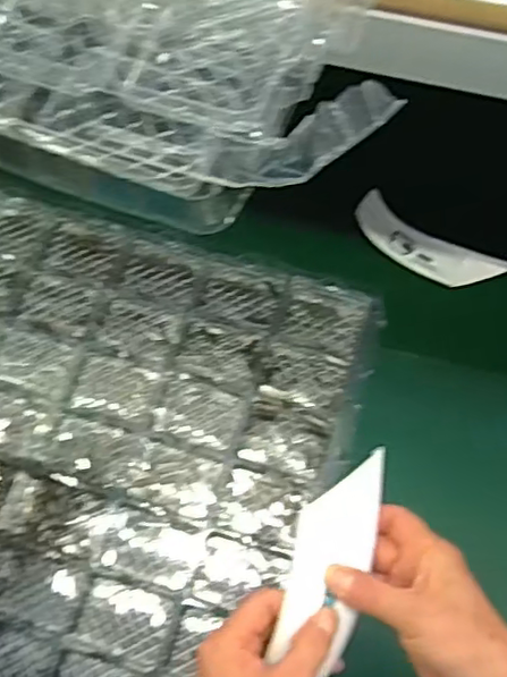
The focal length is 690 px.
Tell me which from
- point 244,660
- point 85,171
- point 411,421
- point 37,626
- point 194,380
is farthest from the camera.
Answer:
point 411,421

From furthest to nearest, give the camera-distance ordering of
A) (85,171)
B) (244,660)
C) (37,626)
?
(37,626) > (244,660) > (85,171)

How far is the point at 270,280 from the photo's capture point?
0.765 m

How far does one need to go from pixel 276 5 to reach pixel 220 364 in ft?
1.484

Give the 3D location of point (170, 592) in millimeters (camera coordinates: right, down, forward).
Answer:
(-80, 247, 658)

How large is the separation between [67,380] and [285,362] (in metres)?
0.234

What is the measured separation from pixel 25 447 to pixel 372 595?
45.6 centimetres

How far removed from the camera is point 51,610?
2.131 feet

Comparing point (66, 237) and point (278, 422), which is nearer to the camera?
point (278, 422)

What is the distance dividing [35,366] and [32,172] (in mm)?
464

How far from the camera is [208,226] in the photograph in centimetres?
29.6

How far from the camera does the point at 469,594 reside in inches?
14.80

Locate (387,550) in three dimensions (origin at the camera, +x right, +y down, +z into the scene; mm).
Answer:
(83, 132, 420)

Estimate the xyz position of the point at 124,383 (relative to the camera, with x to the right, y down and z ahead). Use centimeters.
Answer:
(-13.9, 4.9, 73.9)

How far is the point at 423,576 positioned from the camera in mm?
386

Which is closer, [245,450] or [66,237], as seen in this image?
[245,450]

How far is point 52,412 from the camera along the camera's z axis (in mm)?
731

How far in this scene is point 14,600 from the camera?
662mm

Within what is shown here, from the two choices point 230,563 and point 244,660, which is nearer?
point 244,660

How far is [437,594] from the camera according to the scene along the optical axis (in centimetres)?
37.6

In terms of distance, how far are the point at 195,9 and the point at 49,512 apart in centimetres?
52.2

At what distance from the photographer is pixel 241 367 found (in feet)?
2.417

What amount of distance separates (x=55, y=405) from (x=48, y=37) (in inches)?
18.69
